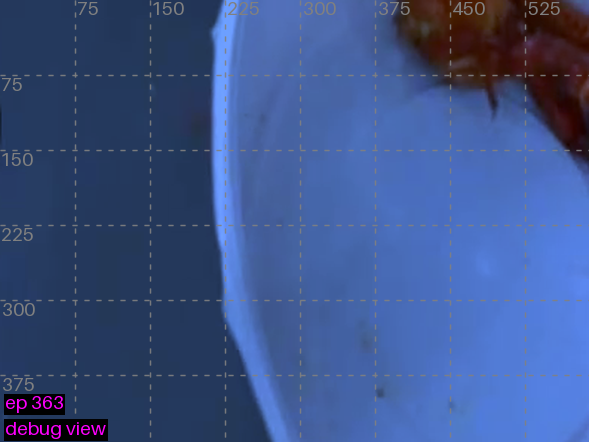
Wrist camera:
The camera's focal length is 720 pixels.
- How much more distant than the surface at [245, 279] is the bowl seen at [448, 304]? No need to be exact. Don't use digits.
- eleven centimetres
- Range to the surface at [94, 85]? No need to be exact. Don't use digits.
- twenty-six centimetres
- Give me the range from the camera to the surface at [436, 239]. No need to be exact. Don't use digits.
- twenty-eight centimetres
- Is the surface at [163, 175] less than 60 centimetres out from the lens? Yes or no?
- yes
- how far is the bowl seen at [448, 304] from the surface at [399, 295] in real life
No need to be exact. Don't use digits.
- two centimetres
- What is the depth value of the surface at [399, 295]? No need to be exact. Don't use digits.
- twenty-seven centimetres
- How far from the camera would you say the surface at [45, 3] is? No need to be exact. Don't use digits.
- twenty-six centimetres
